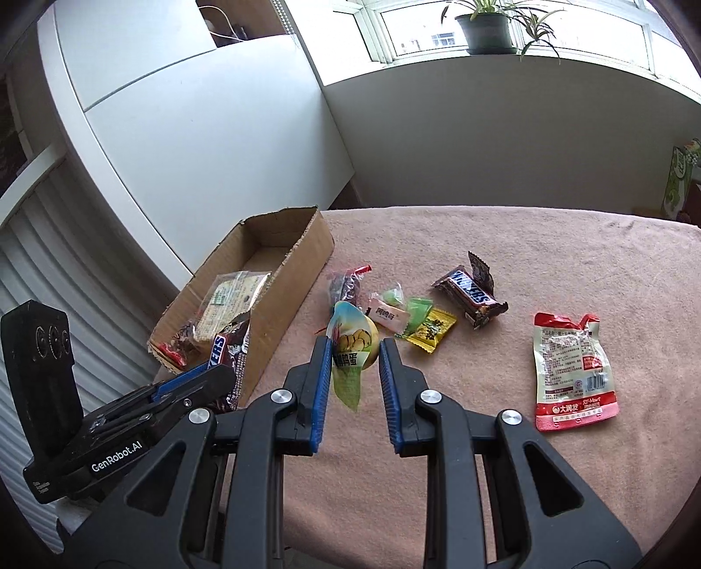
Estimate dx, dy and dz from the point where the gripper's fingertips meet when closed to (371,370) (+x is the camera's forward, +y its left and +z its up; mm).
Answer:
(97, -16, -46)

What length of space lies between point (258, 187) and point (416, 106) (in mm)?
473

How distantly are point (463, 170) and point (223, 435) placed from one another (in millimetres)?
824

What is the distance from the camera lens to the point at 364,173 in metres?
0.850

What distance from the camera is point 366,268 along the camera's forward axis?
11.47 inches

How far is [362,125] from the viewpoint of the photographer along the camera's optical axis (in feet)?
2.365

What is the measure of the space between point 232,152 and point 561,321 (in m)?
0.573

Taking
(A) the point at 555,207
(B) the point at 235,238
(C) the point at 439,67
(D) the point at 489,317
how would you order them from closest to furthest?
(D) the point at 489,317 < (B) the point at 235,238 < (C) the point at 439,67 < (A) the point at 555,207

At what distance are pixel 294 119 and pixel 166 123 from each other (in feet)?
1.150

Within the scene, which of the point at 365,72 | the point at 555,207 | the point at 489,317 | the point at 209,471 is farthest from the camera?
the point at 555,207

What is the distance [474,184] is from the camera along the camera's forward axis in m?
0.721

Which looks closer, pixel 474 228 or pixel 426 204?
pixel 474 228

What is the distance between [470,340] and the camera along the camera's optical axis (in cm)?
21.6

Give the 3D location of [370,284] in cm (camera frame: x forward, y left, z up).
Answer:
(30.3, -2.1, -0.9)

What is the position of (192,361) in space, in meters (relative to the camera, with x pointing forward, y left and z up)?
(0.291, 0.203, -0.109)

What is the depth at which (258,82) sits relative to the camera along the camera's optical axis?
0.471 meters

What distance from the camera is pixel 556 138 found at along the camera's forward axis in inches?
19.61

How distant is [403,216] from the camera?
37.0cm

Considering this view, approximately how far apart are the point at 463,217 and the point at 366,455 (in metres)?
0.295

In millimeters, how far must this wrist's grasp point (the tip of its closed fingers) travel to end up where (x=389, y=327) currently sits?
128

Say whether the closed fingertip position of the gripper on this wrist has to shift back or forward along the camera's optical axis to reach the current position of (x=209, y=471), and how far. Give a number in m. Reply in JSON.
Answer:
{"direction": "back", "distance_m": 0.080}

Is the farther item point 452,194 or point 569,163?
point 452,194

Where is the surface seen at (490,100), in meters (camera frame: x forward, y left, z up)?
(0.518, -0.357, 0.453)

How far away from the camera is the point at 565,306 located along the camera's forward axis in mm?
195

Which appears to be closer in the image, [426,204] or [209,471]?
[209,471]

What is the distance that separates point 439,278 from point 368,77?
63.9 cm

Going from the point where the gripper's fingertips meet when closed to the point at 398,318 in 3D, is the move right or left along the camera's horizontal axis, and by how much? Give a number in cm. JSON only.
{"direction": "right", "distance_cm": 4.3}
